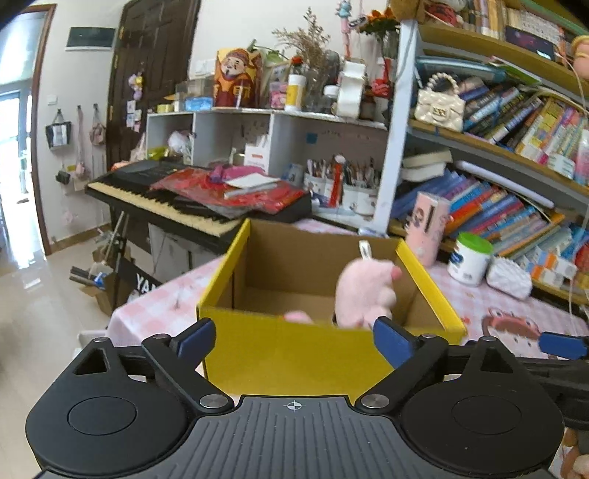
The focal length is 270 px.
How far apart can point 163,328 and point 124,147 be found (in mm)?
2117

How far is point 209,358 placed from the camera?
0.23 meters

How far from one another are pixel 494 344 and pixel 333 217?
2.618 feet

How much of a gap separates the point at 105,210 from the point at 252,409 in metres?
2.80

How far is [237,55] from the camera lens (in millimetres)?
770

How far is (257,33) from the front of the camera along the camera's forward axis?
0.96 meters

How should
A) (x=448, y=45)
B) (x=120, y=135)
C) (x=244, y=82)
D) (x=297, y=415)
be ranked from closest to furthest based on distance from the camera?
(x=297, y=415) → (x=448, y=45) → (x=244, y=82) → (x=120, y=135)

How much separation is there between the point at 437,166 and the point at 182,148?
108.2 cm

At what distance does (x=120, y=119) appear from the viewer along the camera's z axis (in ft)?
5.66

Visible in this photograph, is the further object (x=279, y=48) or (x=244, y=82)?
(x=279, y=48)

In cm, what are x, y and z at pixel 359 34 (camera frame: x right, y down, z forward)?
(22.2, -77.0, 72.0)

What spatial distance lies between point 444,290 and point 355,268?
12.69 inches

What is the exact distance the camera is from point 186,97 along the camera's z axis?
1.04 metres

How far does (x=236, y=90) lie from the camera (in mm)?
845

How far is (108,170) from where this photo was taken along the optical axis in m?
2.01

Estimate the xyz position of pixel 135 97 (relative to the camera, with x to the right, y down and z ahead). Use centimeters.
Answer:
(-116.7, -113.6, 151.1)

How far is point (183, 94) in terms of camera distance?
1.04 m

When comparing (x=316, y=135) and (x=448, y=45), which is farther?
(x=316, y=135)

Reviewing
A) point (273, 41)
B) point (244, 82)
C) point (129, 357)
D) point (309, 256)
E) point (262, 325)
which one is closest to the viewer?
point (129, 357)

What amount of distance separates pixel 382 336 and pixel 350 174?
855 millimetres

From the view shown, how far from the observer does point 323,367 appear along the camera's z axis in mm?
233

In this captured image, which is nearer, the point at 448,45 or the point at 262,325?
the point at 262,325

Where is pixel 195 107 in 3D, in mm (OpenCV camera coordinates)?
(-439, -640, 1018)
